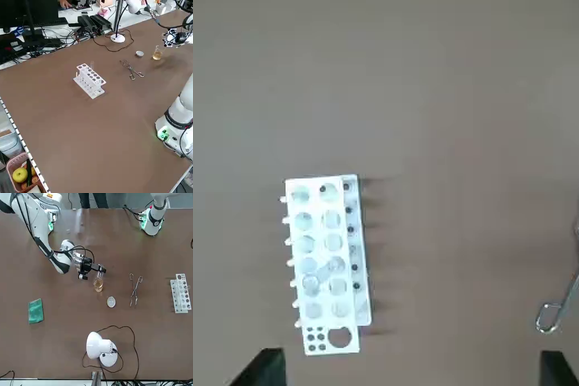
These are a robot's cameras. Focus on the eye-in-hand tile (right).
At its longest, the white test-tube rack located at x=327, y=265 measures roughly 220 mm.
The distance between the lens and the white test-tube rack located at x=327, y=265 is 531 mm.
